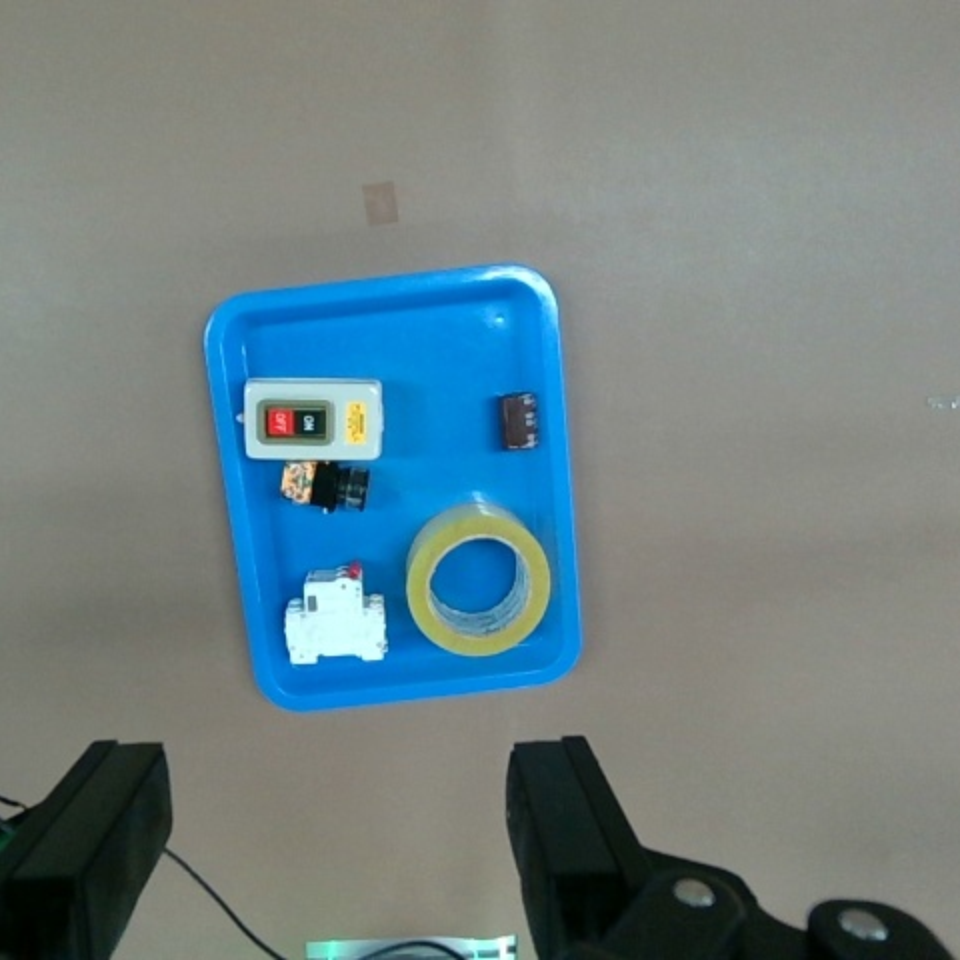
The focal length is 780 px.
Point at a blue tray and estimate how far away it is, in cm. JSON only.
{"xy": [451, 339], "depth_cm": 60.3}
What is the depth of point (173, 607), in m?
0.644
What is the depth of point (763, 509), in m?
0.634
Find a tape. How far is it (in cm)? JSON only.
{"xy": [491, 631], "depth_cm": 60.8}
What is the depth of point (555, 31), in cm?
56.2
